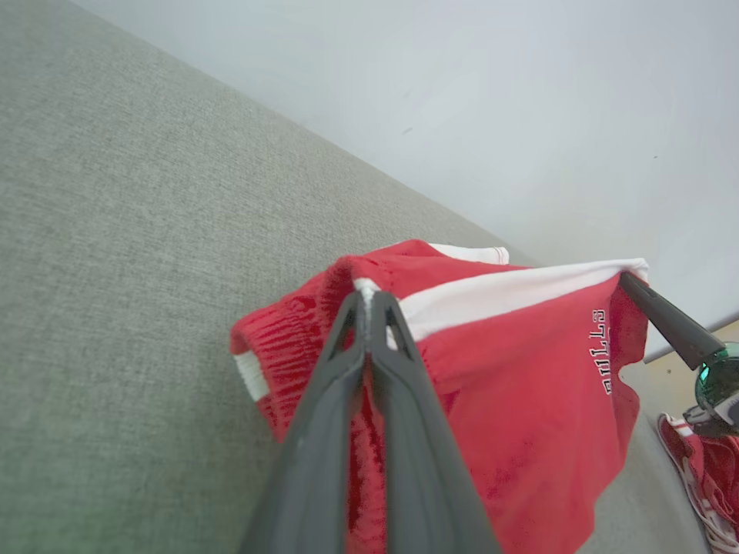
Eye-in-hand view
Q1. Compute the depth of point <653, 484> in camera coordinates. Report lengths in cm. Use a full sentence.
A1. The estimated depth of point <653, 484> from the camera is 30.5 cm.

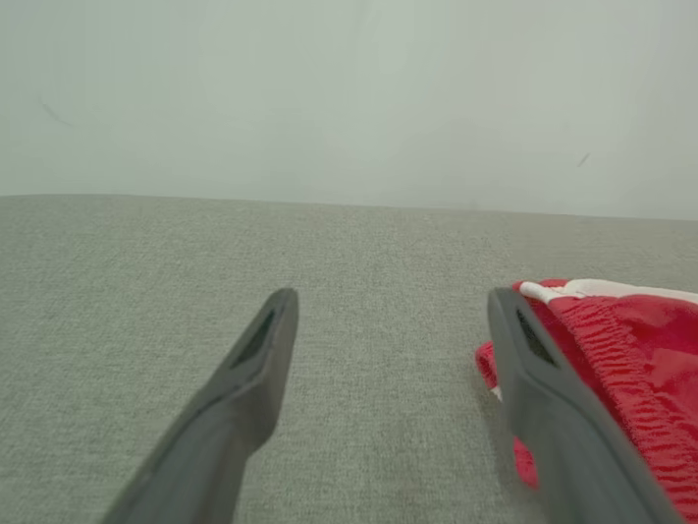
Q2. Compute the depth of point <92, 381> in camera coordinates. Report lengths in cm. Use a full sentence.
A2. The estimated depth of point <92, 381> from the camera is 20.7 cm.

